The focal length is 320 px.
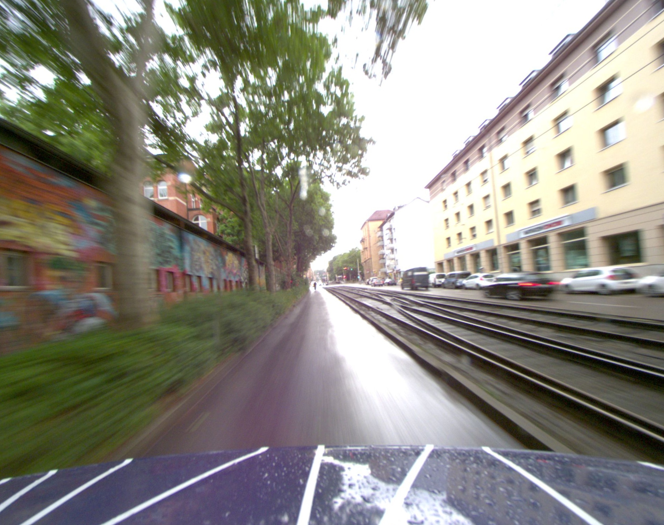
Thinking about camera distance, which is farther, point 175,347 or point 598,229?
point 598,229

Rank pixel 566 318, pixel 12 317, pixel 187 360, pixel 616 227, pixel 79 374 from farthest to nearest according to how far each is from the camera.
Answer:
pixel 616 227
pixel 566 318
pixel 12 317
pixel 187 360
pixel 79 374

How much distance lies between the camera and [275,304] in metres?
12.6

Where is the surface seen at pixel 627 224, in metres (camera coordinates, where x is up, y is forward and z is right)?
(2.24, 20.62, 18.12)

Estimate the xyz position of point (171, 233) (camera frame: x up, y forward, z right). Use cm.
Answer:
(127, 1464, -738)

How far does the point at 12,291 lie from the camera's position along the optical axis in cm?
718

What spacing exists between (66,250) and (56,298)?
1359 mm

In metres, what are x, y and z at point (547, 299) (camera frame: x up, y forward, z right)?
(-1.81, 15.66, 10.31)

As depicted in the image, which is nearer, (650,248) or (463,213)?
(650,248)

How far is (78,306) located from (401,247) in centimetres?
7560

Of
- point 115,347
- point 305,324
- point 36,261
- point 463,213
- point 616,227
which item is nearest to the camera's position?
point 115,347

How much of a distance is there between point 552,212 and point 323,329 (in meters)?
24.8

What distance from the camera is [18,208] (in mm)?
7101

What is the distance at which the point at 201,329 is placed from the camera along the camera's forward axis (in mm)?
6431

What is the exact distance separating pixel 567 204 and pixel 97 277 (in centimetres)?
3056

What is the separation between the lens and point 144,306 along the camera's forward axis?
483 centimetres

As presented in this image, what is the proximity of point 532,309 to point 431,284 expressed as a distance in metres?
22.8

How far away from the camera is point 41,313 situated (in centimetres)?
732

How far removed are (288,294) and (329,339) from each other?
13580 millimetres

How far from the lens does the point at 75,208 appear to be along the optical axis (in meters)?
8.86

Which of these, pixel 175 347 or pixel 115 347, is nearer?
pixel 115 347

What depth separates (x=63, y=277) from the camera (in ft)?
26.5

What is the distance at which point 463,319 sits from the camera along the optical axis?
36.3 feet
